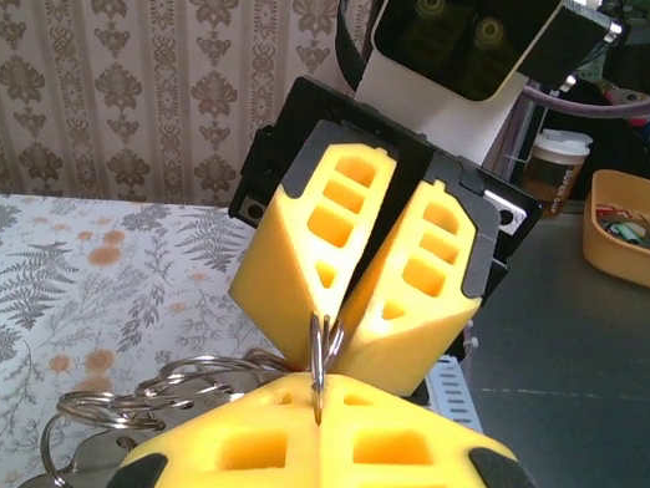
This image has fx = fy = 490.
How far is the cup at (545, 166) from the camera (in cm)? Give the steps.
Physical size: about 8.0 cm
Edge pixels: (529, 158), (574, 180)
Apparent size = sqrt((574 - 529)^2 + (180 - 158)^2) = 50 px
Depth = focal length * physical size / apparent size = 490 * 8.0 / 50 = 78.4 cm
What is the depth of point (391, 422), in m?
0.072
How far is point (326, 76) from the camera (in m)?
0.713
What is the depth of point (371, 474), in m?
0.060
